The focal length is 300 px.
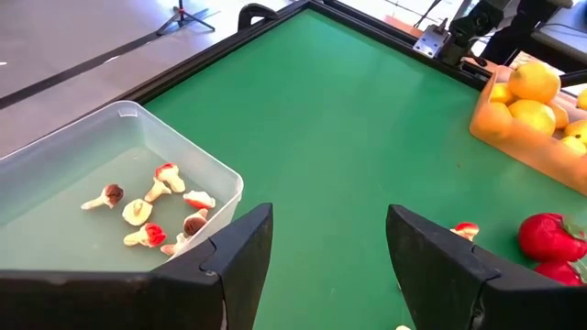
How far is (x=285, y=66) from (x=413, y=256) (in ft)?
1.736

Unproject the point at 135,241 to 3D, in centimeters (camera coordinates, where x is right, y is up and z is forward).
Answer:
(-16.2, -7.5, 29.7)

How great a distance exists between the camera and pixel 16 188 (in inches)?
11.16

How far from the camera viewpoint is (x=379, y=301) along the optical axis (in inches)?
12.73

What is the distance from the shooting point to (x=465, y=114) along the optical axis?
59.4cm

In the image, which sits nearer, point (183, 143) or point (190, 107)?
point (183, 143)

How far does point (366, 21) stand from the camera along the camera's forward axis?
0.741 m

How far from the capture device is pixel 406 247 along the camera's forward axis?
0.277 ft

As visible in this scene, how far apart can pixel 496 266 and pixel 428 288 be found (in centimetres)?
1.8

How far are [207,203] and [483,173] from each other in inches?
17.52

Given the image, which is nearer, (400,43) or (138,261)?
(138,261)

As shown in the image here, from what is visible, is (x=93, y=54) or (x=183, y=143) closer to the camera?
(x=183, y=143)

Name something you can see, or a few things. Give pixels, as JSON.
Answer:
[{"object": "clear basket", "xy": [215, 174]}]

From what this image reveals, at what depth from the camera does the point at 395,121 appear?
1.742 feet

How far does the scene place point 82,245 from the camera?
292mm

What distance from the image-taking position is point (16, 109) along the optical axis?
1377 millimetres

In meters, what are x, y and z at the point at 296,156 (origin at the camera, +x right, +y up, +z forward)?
(0.001, 0.016, 0.429)

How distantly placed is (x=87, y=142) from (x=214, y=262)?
337mm
